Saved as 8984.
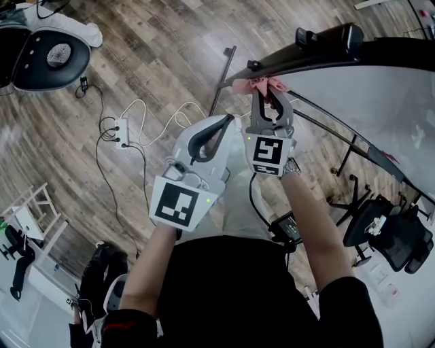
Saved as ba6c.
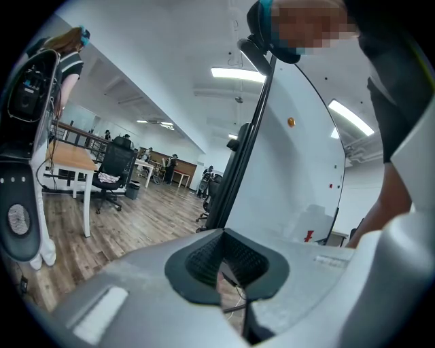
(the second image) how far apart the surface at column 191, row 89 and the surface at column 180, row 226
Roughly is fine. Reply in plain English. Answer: Just about 3.6 m.
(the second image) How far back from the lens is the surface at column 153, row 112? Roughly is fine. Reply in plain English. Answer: 4.0 m, roughly.
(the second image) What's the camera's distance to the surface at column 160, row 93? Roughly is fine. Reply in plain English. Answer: About 1.8 m.
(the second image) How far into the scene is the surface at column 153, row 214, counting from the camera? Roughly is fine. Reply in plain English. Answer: Estimated at 1.7 m.
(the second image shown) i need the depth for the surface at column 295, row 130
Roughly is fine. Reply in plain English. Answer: That's 0.3 m.
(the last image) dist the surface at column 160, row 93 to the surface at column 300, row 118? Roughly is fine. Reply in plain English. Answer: Around 2.8 m, point to point.
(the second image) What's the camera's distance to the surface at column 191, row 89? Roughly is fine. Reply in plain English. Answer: 2.5 m.
